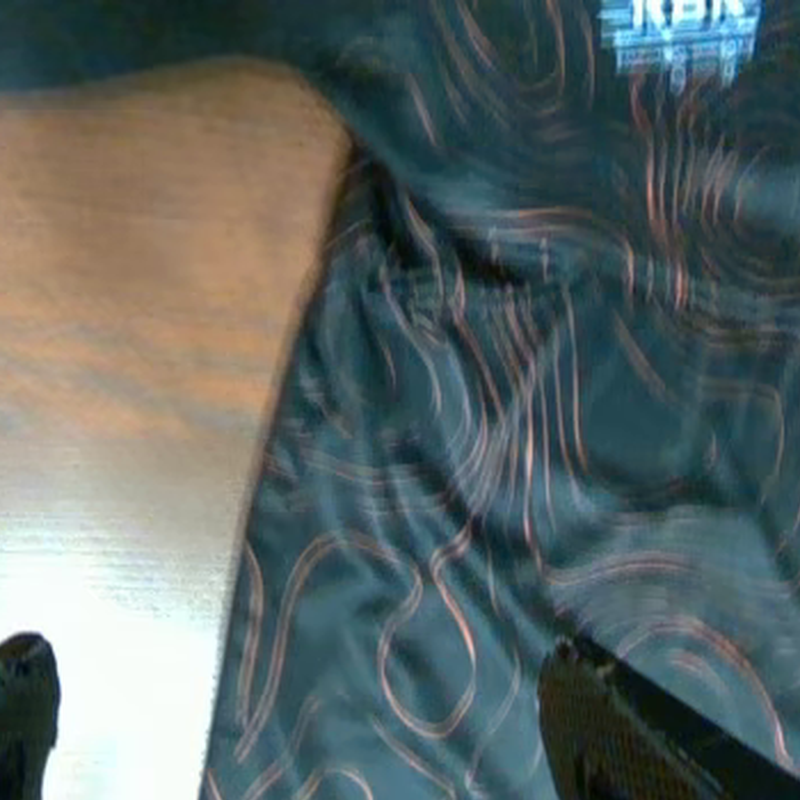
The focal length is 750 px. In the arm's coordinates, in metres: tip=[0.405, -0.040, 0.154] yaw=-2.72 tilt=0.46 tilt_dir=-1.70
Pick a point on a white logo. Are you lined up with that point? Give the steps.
White logo: pixel (689, 37)
Going straight down, the gripper lands at: (180, 480)
Error right in the picture ~ 0.192 m
Error up in the picture ~ 0.166 m
Picture right, in the arm's axes = (cos(yaw), sin(yaw)) = (cos(-2.72), sin(-2.72)) = (-0.912, -0.409)
Picture up, in the arm's axes = (-sin(yaw), cos(yaw)) = (0.409, -0.912)
Move = error right * picture right + error up * picture up = 0.192 * (-0.912, -0.409) + 0.166 * (0.409, -0.912) = (-0.107, -0.230) m
Target = tip + move = (0.405, -0.040) + (-0.107, -0.230) = (0.298, -0.270) m
Length of the move = sqrt((-0.107)**2 + (-0.230)**2) = 0.254 m
Lined up (within 0.02 m)? 0.254 >= 0.02, so no
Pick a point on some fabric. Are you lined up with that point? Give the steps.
Fabric: pixel (652, 430)
Going straight down, the gripper lands at: (180, 480)
Error right in the picture ~ 0.185 m
Error up in the picture ~ 0.015 m
Picture right, in the arm's axes = (cos(yaw), sin(yaw)) = (cos(-2.72), sin(-2.72)) = (-0.912, -0.409)
Picture up, in the arm's axes = (-sin(yaw), cos(yaw)) = (0.409, -0.912)
Move = error right * picture right + error up * picture up = 0.185 * (-0.912, -0.409) + 0.015 * (0.409, -0.912) = (-0.163, -0.089) m
Target = tip + move = (0.405, -0.040) + (-0.163, -0.089) = (0.242, -0.129) m
Length of the move = sqrt((-0.163)**2 + (-0.089)**2) = 0.186 m
Lined up (within 0.02 m)? 0.186 >= 0.02, so no
